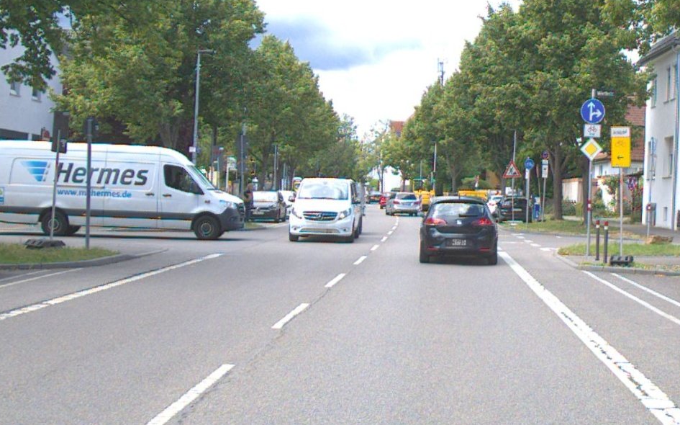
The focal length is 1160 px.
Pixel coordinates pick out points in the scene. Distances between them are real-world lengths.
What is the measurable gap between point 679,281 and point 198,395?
14173 millimetres

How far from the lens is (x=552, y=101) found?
4630 centimetres

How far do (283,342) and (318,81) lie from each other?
204 feet

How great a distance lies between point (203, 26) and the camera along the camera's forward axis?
4364cm

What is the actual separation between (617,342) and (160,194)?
24295mm

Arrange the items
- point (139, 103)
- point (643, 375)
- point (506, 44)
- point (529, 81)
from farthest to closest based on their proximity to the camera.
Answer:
1. point (506, 44)
2. point (529, 81)
3. point (139, 103)
4. point (643, 375)

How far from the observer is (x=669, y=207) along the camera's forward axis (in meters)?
49.2

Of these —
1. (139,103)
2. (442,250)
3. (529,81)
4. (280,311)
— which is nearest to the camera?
(280,311)

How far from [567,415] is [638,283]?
41.4 feet

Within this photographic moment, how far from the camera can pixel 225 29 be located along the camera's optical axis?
1662 inches

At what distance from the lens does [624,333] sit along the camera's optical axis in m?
12.9

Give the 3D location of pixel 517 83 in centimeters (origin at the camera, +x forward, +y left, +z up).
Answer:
(4772, -734, 512)

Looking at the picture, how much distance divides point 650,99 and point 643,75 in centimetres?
113

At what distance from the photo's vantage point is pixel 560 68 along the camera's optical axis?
157ft

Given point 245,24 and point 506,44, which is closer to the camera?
point 245,24

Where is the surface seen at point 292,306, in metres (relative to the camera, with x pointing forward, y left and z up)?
(15.66, 0.62, -1.19)

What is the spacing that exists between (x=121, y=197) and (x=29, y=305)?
19.6m

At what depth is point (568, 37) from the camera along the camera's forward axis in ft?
152

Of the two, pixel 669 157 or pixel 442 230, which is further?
pixel 669 157

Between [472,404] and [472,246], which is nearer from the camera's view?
[472,404]

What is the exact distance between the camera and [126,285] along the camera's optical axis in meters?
18.5

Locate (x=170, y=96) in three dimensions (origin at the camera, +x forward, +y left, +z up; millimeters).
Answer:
(44715, 6298, 4145)

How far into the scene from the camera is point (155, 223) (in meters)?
34.9
